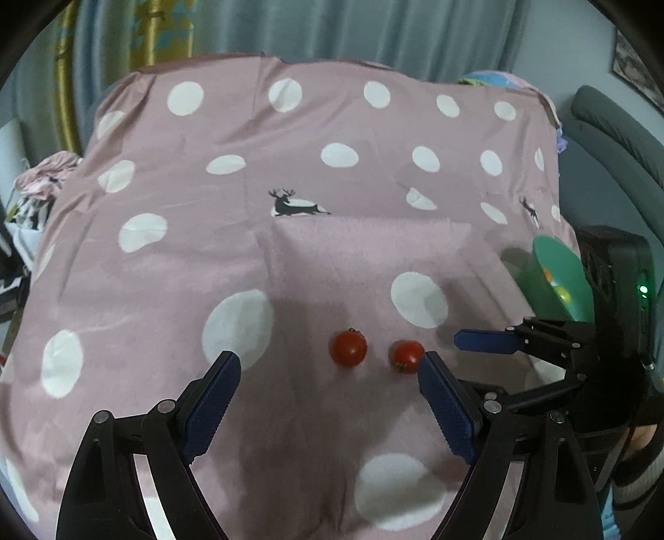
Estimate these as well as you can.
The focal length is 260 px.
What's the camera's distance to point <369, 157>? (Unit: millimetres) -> 437 millimetres
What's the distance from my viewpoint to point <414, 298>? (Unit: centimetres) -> 25.9 centimetres
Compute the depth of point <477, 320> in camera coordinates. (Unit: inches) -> 9.7 inches
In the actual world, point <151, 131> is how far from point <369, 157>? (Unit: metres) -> 0.413 metres
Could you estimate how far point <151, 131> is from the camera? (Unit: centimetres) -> 31.1 centimetres
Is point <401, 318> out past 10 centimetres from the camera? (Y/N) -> Y
